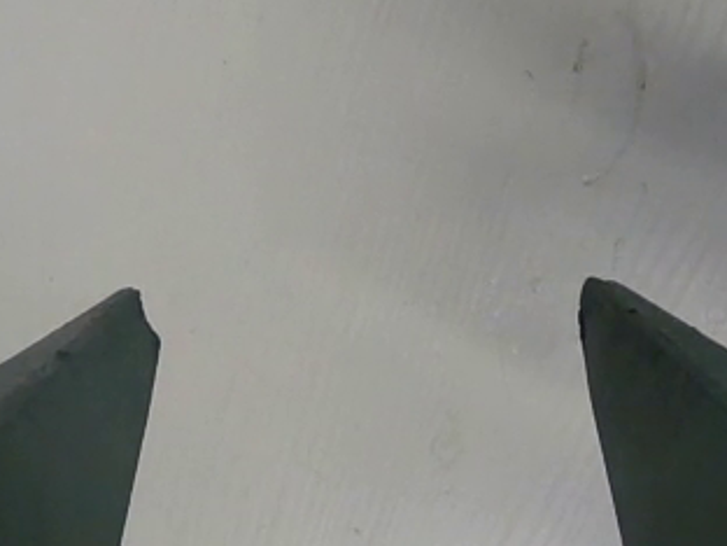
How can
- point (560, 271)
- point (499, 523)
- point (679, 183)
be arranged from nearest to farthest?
1. point (679, 183)
2. point (560, 271)
3. point (499, 523)

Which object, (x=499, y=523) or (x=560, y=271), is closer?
(x=560, y=271)

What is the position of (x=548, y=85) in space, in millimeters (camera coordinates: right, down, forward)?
(48, -49, 232)

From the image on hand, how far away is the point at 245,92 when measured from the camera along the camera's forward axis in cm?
27.9

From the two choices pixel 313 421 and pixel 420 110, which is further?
pixel 313 421

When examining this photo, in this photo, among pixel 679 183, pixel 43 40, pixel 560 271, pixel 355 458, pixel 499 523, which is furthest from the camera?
pixel 43 40

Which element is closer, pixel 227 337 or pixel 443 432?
pixel 443 432

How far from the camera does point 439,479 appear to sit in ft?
0.91

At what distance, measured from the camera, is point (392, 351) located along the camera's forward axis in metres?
0.28

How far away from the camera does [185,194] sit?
11.84 inches

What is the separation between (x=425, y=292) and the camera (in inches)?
10.42

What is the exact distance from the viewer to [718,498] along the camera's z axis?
0.312ft

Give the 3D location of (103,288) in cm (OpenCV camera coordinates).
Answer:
(-9.3, 0.5, 32.9)

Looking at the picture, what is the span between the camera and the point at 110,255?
1.063 ft

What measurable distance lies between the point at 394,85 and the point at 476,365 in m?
0.08

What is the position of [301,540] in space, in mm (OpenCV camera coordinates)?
(-20, 88, 310)

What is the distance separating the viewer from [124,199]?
31.5cm

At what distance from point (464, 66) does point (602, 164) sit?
1.79 inches

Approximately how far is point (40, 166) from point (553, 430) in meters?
0.20

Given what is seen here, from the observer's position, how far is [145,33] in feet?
0.96

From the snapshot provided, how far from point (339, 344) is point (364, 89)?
0.258 ft

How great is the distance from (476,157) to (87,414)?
0.507 feet

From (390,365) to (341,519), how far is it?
58 mm
